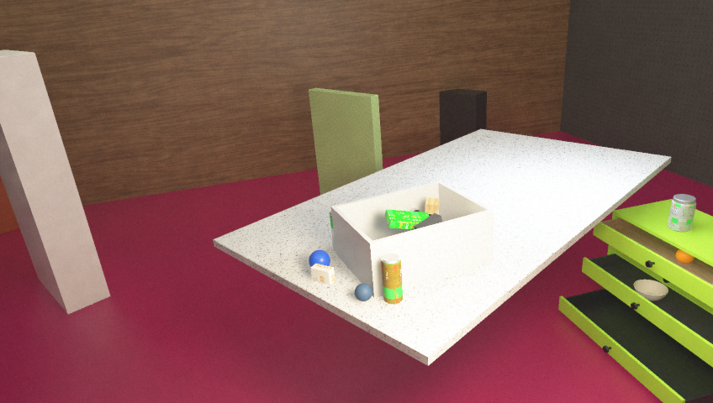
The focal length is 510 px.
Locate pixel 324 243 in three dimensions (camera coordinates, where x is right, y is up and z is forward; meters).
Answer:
(-0.108, -0.146, 1.744)

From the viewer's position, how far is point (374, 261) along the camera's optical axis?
1.374 metres

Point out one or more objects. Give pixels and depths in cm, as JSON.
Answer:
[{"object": "can", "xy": [392, 278], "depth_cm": 134.2}, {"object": "box", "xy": [323, 274], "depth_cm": 149.3}, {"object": "ball", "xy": [363, 292], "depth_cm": 137.6}]

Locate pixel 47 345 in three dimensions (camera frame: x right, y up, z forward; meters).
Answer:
(-1.470, -0.686, 2.415)

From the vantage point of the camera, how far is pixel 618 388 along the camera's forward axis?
1.890 m

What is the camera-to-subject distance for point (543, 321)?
2.286 m

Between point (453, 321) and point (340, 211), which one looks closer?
point (453, 321)

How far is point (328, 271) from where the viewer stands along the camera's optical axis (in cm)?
148.0

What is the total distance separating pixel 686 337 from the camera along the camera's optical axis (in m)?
1.774

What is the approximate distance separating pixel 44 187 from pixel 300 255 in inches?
60.43

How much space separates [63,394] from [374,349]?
1.302 m

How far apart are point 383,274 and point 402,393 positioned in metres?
0.819

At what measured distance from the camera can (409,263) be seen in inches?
56.06

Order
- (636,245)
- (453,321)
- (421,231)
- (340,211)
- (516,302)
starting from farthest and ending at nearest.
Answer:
(516,302), (636,245), (340,211), (421,231), (453,321)

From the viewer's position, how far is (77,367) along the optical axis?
88.51 inches

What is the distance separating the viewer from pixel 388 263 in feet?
4.351

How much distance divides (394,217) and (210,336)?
1.315m

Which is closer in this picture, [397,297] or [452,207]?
[397,297]
